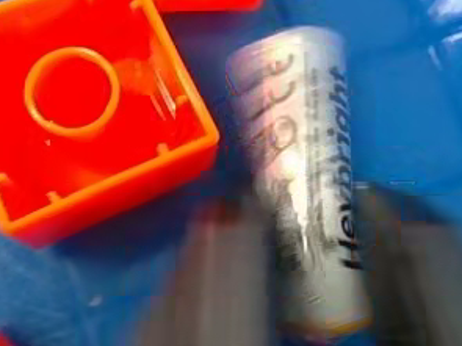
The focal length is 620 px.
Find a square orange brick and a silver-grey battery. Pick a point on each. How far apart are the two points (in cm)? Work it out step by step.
Square orange brick: pixel (68, 116), depth ≈ 11.2 cm
Silver-grey battery: pixel (292, 126), depth ≈ 10.3 cm
Gap across the image ≈ 4.0 cm
Depth gap = 11.2 - 10.3 = 0.9 cm
Straight-line distance = √(gap across the image² + depth gap²) = √(4.0² + 0.9²) = 4.1 cm
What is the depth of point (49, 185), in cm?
11.0
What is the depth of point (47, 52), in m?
0.111
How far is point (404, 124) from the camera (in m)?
0.123
